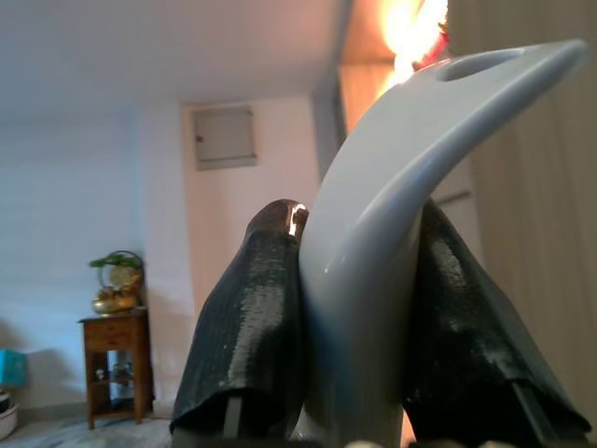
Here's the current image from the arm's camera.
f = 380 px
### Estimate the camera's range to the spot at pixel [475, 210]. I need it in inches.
30.4 in

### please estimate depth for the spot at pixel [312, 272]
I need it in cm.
6.2 cm

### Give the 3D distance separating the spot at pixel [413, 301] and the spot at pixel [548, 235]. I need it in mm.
826 mm

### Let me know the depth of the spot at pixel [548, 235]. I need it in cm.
74.1 cm

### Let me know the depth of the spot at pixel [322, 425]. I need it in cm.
6.7 cm

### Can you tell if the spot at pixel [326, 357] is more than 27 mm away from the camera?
yes

